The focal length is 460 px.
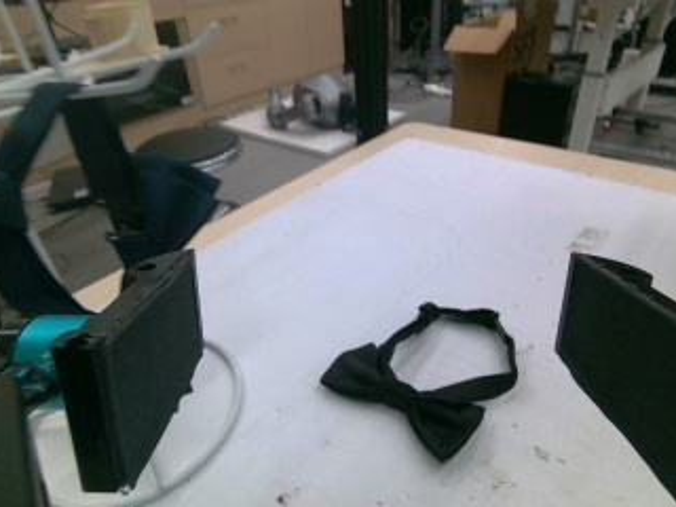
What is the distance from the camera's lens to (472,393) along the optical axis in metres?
0.27

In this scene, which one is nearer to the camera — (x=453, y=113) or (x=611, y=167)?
(x=611, y=167)

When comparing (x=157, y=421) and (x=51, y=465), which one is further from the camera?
(x=51, y=465)

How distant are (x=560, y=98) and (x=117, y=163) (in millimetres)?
2126

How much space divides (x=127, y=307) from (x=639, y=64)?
250.9 centimetres

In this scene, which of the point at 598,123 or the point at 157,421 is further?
the point at 598,123

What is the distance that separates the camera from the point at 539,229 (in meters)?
0.44

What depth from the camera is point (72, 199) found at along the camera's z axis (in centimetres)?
195.0

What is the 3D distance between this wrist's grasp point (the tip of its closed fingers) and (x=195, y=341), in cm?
4.5

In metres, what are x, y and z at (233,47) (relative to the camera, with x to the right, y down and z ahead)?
(-0.632, -1.246, 2.743)

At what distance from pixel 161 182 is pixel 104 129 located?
0.04m

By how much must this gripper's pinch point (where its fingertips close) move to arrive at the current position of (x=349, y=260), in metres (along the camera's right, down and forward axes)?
(0.001, 0.001, 0.309)

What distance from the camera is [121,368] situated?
0.07m

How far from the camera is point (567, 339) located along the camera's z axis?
0.10m

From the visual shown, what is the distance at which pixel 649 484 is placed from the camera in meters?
0.24

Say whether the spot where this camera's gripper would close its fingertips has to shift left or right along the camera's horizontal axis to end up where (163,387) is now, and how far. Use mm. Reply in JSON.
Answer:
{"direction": "left", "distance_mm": 40}

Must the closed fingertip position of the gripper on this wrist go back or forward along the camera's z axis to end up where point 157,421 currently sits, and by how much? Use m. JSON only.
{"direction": "back", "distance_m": 0.035}

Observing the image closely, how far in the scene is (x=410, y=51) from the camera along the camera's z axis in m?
3.52

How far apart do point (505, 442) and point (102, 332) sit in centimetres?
25.4

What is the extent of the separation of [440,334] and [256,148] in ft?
7.25

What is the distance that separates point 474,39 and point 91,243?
1.83 m

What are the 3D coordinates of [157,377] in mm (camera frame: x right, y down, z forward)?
(-31, 21, 77)

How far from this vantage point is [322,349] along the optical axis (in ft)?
1.09

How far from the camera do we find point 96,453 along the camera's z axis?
66 millimetres

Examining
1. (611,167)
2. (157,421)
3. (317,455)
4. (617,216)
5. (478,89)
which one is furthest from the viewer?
(478,89)

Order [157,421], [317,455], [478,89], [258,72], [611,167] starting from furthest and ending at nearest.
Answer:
[258,72], [478,89], [611,167], [317,455], [157,421]

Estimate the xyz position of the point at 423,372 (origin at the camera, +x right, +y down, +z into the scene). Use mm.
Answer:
(57, 80, 307)
